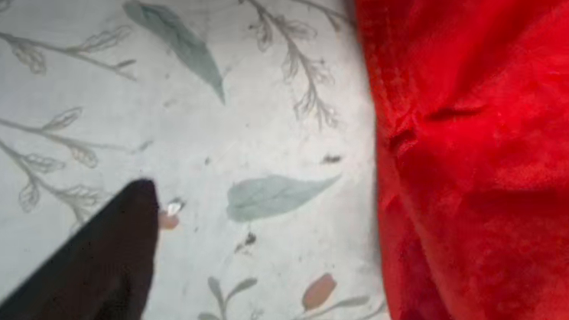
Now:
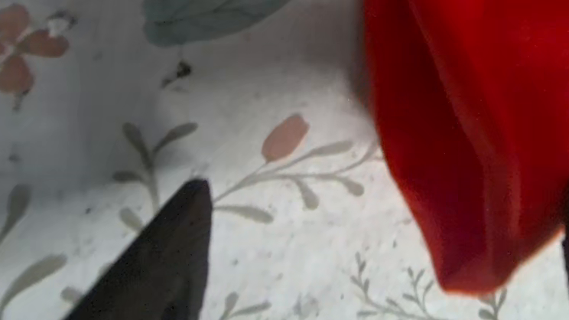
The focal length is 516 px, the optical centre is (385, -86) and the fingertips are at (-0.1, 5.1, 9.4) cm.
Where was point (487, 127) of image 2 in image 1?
[459, 303]
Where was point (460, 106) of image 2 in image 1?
[441, 284]
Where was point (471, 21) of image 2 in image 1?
[453, 213]
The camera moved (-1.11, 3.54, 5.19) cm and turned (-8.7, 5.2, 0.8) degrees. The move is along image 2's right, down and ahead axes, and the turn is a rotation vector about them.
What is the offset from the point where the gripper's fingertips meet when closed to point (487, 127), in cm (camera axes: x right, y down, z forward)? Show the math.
Match in image 1: (459, 303)
Lens distortion: small
Without the rotation = (459, 303) rotated by (8.7, -5.2, -0.8) degrees = (411, 189)
Disparity in x = 411 - 487 = -76 px
Pixels from centre = 411 - 385 = 26 px
Depth = (focal length * move right - pixels from centre * move ahead) / disparity = (516 * (-1.11) - 26 * 5.19) / (-76) = (-572.76 - 134.94) / (-76) = -707.7 / (-76) = 9.3 cm
Right of the camera: about 1.8 cm
Down from the camera: about 3.6 cm
From the fingertips = (right, down, depth) - fingertips = (1.8, 3.6, 9.3) - (-0.1, 5.1, 9.4) = (1.9, -1.5, -0.1) cm
Is that point where the fingertips would close? maybe
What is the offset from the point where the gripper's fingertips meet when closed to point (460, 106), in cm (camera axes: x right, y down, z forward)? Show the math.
Match in image 1: (441, 284)
Lens distortion: small, but non-square pixels can throw off triangulation
Depth by eye: about 9.8 cm
Right of the camera: about 1.4 cm
Down from the camera: about 3.4 cm
From the fingertips = (right, down, depth) - fingertips = (1.4, 3.4, 9.8) - (-0.1, 5.1, 9.4) = (1.5, -1.7, 0.4) cm
Is that point where the fingertips would close? maybe
